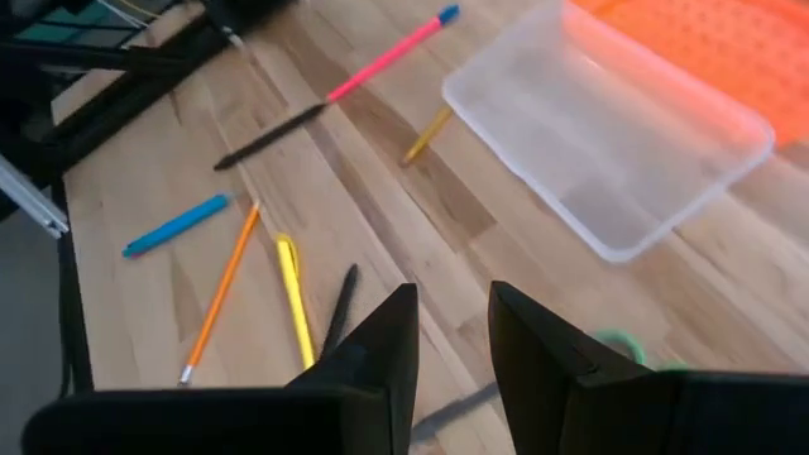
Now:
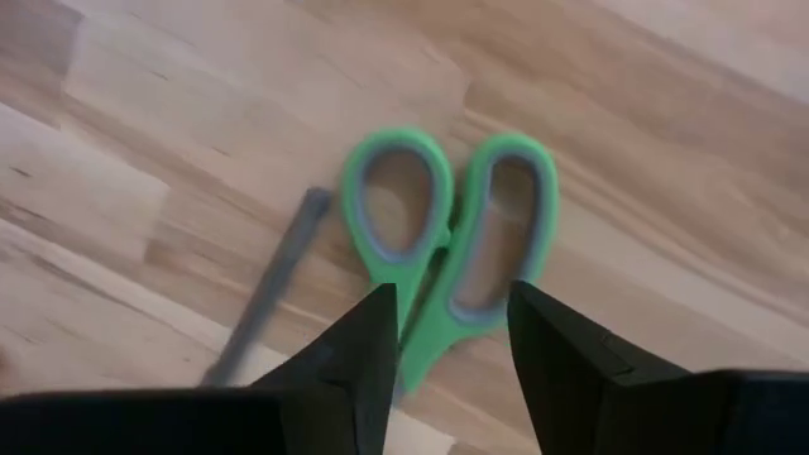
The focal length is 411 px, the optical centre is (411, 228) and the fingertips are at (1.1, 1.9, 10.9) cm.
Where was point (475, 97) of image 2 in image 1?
[671, 339]
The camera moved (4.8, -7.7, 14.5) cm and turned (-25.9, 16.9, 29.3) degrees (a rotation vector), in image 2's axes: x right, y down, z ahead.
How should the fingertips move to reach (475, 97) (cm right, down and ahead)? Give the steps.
Same point in image 1: (671, 339)
Lens distortion: small
Without the rotation = (671, 339) rotated by (25.9, -16.9, -29.3) degrees = (508, 53)
Shift in y = 53 − 97 = -44 px
Pixels from centre = 53 − 228 = -175 px
Depth = (focal length × move down − pixels from centre × move ahead) / shift = (411 × (-7.7) − (-175) × 14.5) / (-44) = (-3164.7 − (-2537.5)) / (-44) = -627.2 / (-44) = 14.3 cm
Right of the camera = (x − centre x) × depth / focal length = (475 − 411) × 14.3 / 411 = 2.2 cm
Down from the camera = (y − centre y) × depth / focal length = (97 − 228) × 14.3 / 411 = -4.6 cm
From the fingertips = (right, down, depth) − fingertips = (2.2, -4.6, 14.3) − (1.1, 1.9, 10.9) = (1.1, -6.5, 3.4) cm
Between the fingers? no
